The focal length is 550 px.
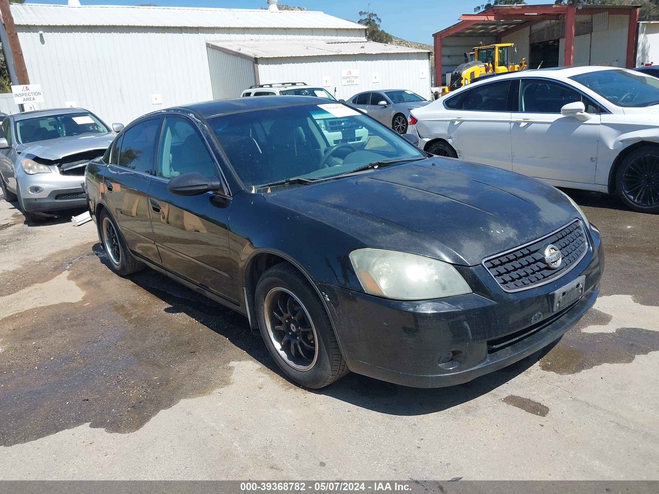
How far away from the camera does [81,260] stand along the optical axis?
20.9 ft

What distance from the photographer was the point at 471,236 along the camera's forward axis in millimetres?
2754

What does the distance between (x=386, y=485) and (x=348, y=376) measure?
0.98m

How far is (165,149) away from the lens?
430 centimetres

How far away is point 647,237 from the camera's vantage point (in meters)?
5.23

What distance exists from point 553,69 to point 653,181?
6.23 feet

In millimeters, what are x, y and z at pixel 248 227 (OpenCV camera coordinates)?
(-489, -116, 3279)

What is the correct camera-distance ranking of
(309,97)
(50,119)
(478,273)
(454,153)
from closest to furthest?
(478,273)
(309,97)
(454,153)
(50,119)

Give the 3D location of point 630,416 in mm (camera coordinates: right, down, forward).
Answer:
(1502, 844, 2727)

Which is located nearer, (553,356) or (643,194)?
(553,356)

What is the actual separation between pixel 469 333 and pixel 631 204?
4369 millimetres

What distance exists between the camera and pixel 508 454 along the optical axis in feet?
8.29

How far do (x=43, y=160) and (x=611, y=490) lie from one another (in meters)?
8.41

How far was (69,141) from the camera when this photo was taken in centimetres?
857

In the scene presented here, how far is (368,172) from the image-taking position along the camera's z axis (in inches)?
146

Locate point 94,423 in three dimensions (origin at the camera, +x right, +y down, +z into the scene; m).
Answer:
(-1.33, 1.00, 3.09)

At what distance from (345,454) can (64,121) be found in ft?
28.9

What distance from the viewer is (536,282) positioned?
2.74 m

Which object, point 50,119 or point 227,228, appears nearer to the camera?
point 227,228

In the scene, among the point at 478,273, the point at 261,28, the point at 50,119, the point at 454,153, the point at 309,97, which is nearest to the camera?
the point at 478,273

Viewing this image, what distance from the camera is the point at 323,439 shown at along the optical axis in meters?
2.77

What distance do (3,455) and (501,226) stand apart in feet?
9.46

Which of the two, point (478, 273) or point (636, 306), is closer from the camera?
point (478, 273)
